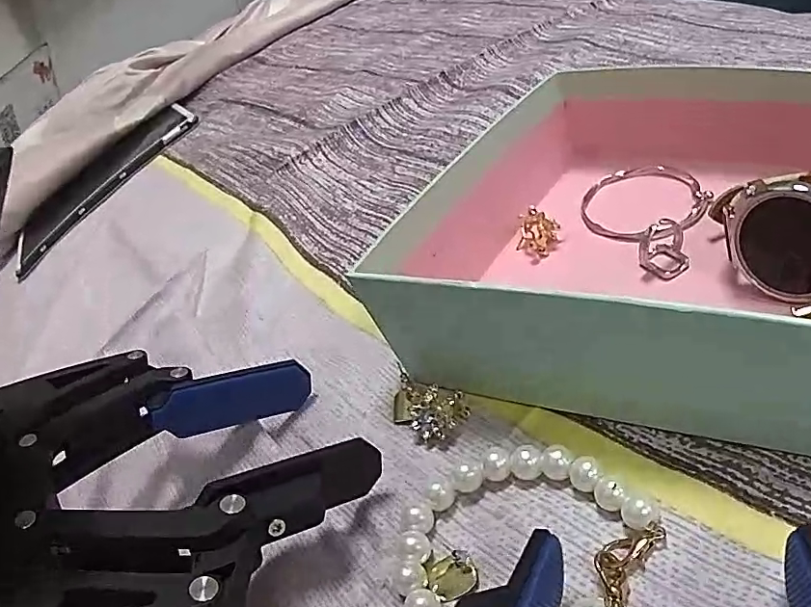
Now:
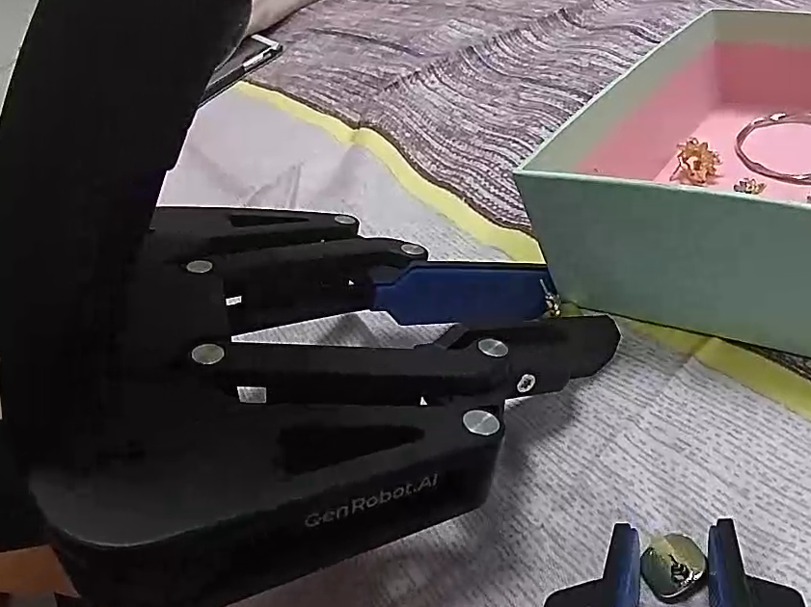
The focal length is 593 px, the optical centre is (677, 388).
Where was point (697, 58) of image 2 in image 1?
[543, 123]
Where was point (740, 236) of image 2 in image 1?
[528, 323]
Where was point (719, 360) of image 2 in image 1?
[540, 428]
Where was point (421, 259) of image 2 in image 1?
moved
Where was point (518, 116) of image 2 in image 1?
[391, 192]
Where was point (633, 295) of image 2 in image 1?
[463, 374]
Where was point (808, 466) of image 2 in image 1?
[609, 526]
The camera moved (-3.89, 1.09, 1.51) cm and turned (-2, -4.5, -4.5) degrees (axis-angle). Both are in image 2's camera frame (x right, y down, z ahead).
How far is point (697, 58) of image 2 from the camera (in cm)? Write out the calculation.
Match in image 1: (543, 123)
Lens distortion: too large to triangulate
Depth by eye ~ 22.1 cm
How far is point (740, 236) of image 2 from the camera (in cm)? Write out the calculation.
Match in image 1: (528, 323)
Lens distortion: small
Without the rotation = (528, 323) rotated by (2, 4.5, 4.5) degrees = (582, 294)
Parallax in x = 582 - 740 = -158 px
Pixels from centre = 582 - 677 = -95 px
Depth = (focal length * move right - pixels from centre * move ahead) / parallax = (593 * (-3.89) - (-95) * 1.51) / (-158) = (-2306.77 - (-143.45)) / (-158) = -2163.32 / (-158) = 13.7 cm
